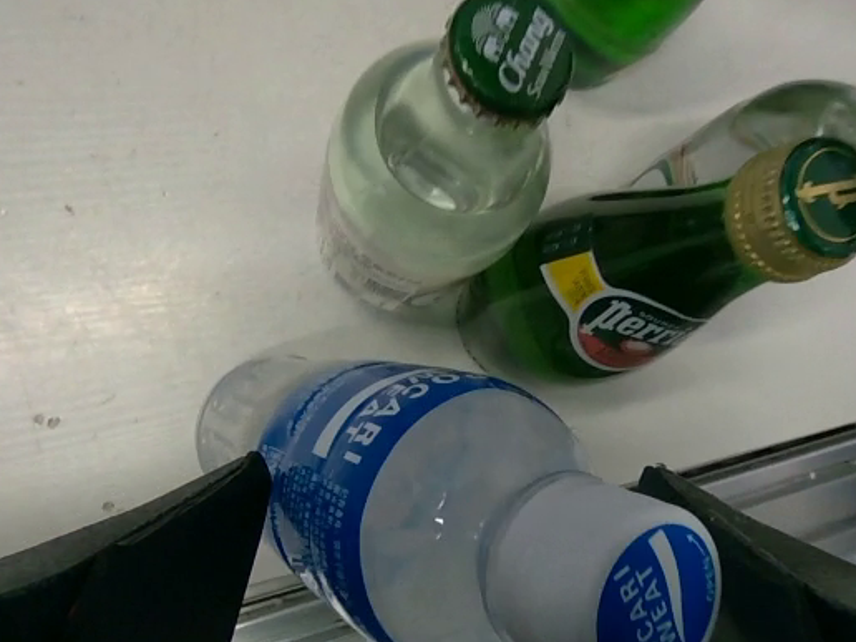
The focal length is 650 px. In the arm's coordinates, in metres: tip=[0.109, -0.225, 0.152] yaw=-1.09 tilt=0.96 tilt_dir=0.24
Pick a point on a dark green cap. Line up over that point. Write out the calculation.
Dark green cap: pixel (506, 47)
Spot straight below the gripper: (451, 477)
Error right in the image ≈ 0.002 m
Error up in the image ≈ 0.087 m
Image right, in the arm's axes = (cos(yaw), sin(yaw)) = (cos(-1.09), sin(-1.09)) = (0.462, -0.887)
Image up, in the arm's axes = (-sin(yaw), cos(yaw)) = (0.887, 0.462)
Move = error right × image right + error up × image up = 0.002 × (0.462, -0.887) + 0.087 × (0.887, 0.462) = (0.078, 0.038) m
Goal = tip + move = (0.109, -0.225) + (0.078, 0.038) = (0.187, -0.187) m
Distance to move = √(0.078² + 0.038²) = 0.087 m
Lined up to begin with (within 0.02 m)? 0.087 ≥ 0.02, so no
